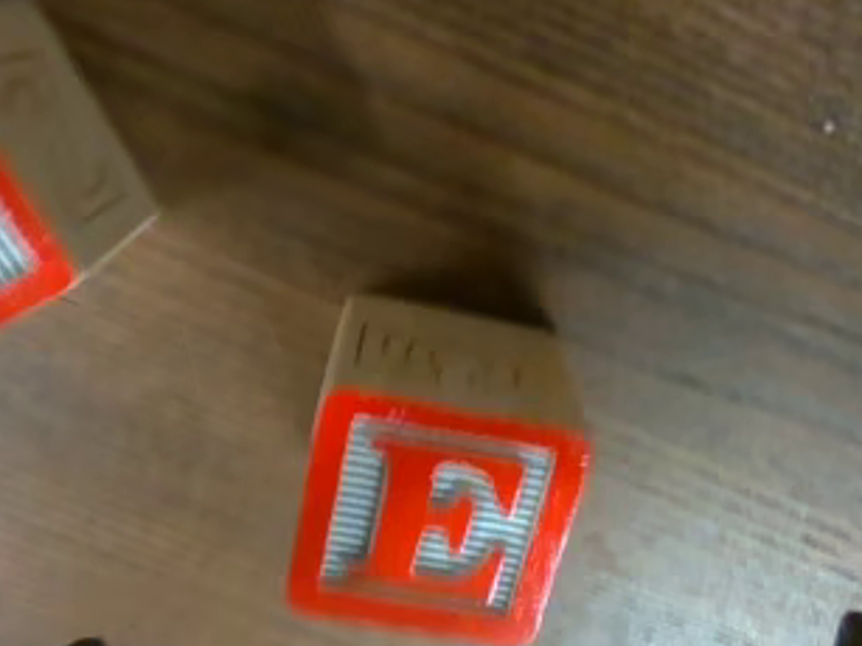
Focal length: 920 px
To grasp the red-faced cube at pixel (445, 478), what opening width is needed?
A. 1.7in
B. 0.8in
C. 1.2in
C
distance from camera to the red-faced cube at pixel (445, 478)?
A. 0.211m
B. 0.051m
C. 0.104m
C
